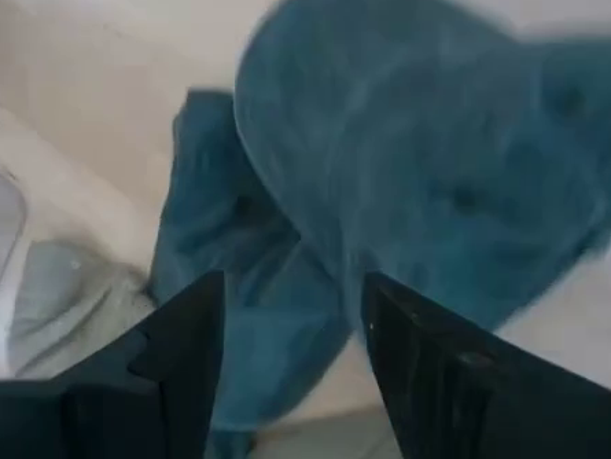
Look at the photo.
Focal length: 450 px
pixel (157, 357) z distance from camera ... 0.062 m
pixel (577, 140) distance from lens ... 0.213 m
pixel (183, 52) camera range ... 0.332 m
